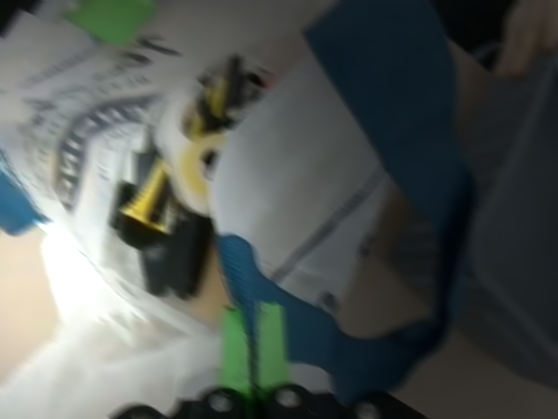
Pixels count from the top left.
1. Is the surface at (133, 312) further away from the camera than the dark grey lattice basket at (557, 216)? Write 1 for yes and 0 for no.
0
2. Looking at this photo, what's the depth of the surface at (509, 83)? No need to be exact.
about 0.38m
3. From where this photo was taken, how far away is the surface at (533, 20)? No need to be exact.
about 0.33m
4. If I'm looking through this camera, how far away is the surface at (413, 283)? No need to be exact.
about 0.40m
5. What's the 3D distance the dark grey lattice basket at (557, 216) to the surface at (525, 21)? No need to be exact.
about 0.21m
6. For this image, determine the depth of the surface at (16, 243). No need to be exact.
about 0.37m
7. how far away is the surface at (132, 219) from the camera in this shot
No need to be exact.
about 0.35m
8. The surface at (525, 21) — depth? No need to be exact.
about 0.34m
